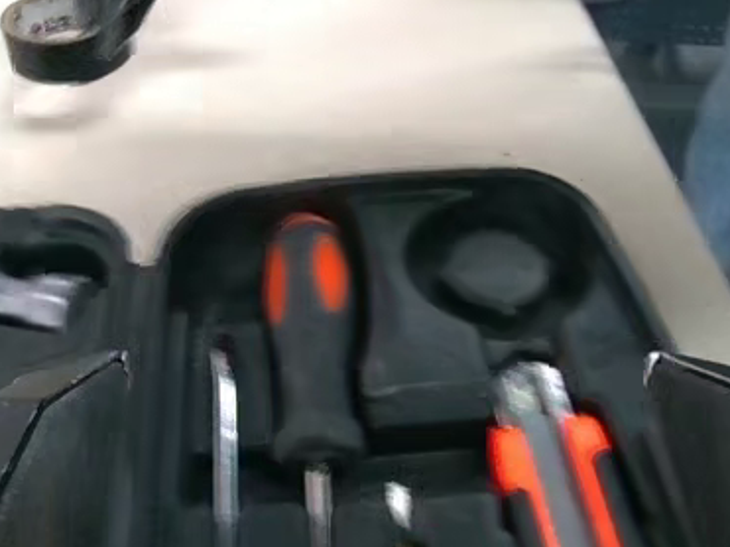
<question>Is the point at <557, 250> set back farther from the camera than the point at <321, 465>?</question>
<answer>yep</answer>
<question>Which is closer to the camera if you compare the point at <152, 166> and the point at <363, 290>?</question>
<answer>point at <363, 290></answer>
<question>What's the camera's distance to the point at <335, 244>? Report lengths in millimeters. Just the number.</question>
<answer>240</answer>
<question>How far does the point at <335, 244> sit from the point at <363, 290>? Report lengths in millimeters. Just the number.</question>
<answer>18</answer>
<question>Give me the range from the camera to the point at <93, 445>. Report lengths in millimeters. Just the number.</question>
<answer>84</answer>
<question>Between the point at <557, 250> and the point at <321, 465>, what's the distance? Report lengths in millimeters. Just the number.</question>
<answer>104</answer>
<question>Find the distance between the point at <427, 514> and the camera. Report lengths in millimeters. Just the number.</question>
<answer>180</answer>
